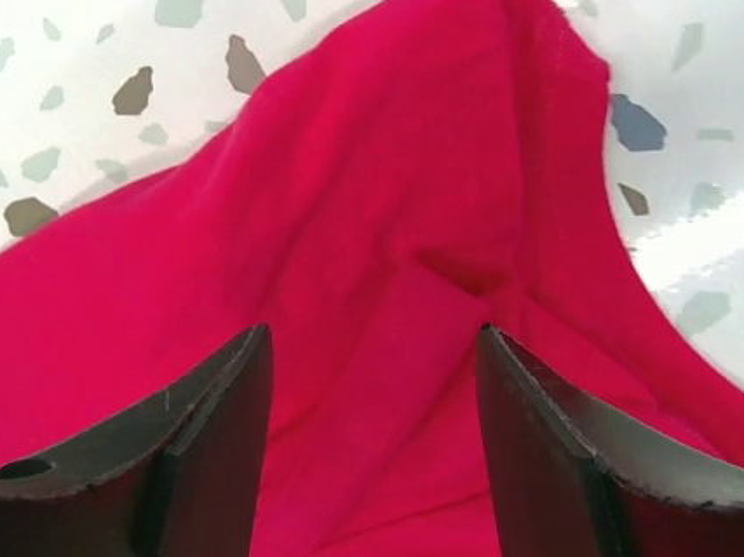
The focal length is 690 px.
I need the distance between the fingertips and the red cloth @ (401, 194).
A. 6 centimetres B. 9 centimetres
A

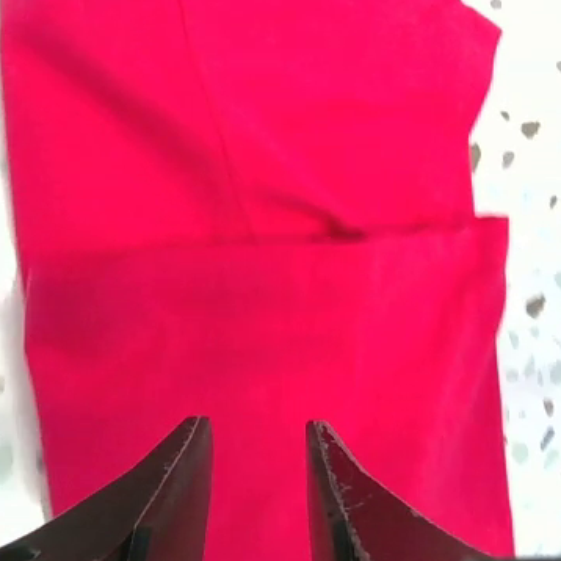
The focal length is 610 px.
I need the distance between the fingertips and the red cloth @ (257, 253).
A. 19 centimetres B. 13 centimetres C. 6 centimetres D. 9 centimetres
B

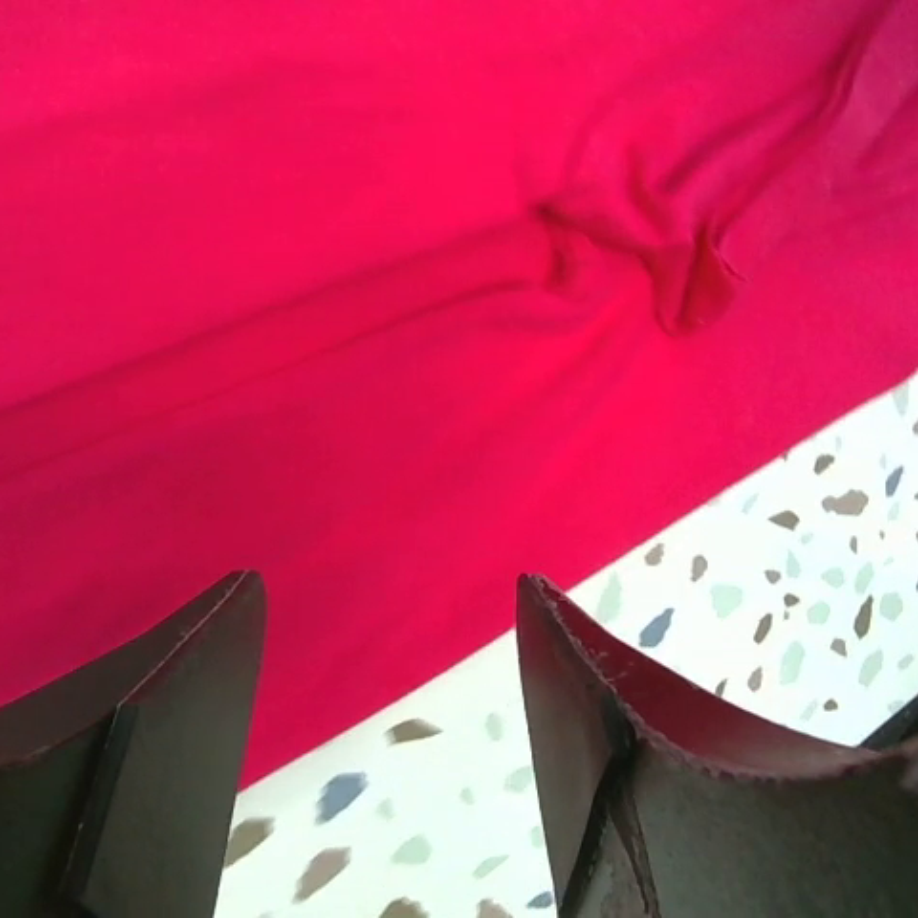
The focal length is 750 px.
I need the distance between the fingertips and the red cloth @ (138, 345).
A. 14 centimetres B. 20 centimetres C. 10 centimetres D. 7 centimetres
C

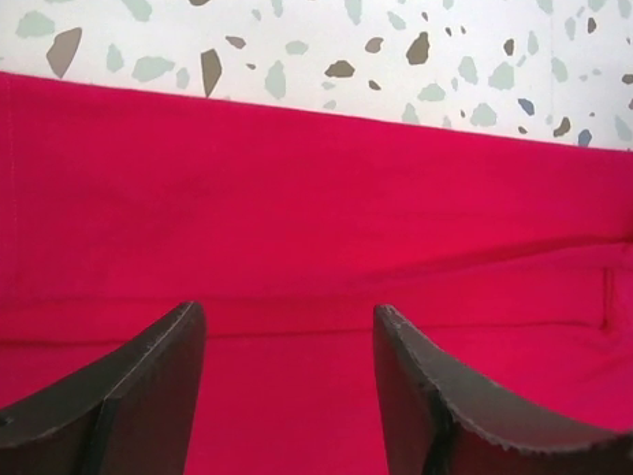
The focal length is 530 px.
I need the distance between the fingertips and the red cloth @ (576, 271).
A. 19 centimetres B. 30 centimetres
B

